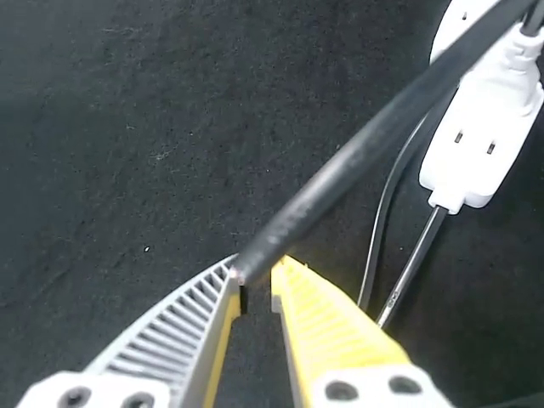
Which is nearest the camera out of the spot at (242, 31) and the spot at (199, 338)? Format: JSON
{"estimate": "spot at (199, 338)"}

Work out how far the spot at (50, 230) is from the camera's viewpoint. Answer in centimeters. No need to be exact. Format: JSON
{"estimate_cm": 20}

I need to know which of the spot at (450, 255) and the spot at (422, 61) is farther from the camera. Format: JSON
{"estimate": "spot at (422, 61)"}

